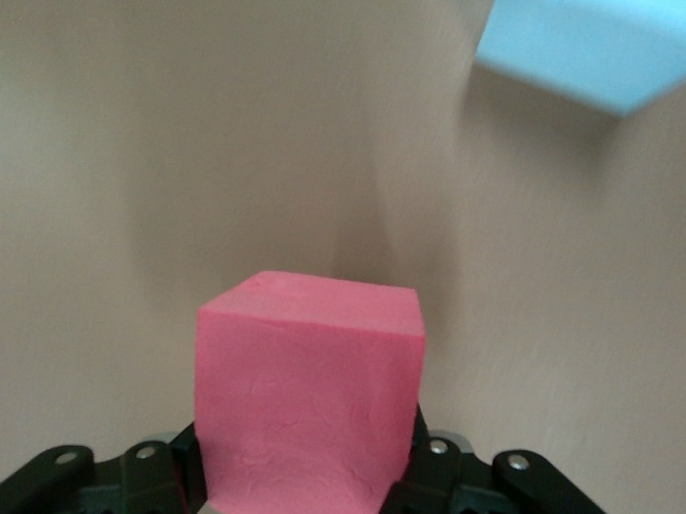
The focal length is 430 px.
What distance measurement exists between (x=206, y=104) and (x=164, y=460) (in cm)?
14.8

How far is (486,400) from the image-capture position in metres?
0.178

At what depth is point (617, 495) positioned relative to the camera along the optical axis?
0.563 feet

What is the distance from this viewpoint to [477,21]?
0.549ft

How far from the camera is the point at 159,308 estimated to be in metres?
0.202

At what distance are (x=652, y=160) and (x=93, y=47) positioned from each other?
0.805ft

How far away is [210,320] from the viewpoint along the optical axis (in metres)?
0.113

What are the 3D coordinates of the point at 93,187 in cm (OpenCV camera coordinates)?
(-12.0, -3.4, 20.4)

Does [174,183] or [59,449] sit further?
[174,183]

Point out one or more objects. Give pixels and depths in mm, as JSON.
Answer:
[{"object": "red block", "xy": [308, 401], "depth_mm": 113}, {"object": "light blue block", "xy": [587, 43], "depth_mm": 129}]

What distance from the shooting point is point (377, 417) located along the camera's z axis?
0.110 meters

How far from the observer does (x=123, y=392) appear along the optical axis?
20.8 cm

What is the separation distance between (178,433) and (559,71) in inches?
6.94

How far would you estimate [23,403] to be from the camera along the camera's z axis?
8.63 inches

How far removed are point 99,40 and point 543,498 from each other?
0.245 metres

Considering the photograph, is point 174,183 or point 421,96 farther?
point 174,183

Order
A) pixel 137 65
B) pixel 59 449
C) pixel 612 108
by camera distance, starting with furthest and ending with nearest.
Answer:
pixel 137 65, pixel 612 108, pixel 59 449

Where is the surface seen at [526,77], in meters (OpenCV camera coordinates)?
(0.071, -0.070, 0.166)
